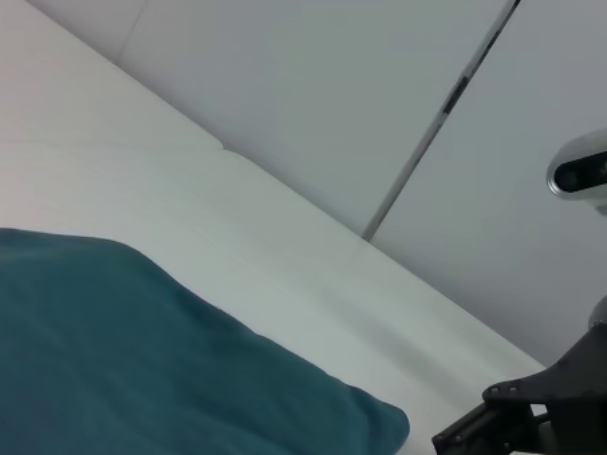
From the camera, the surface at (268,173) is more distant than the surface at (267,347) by 41.0 cm.
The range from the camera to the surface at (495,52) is 79.3 cm.
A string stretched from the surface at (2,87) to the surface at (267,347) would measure 35.4 cm.
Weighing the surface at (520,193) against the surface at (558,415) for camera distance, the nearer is the surface at (558,415).
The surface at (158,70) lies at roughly 93.8 cm from the camera.
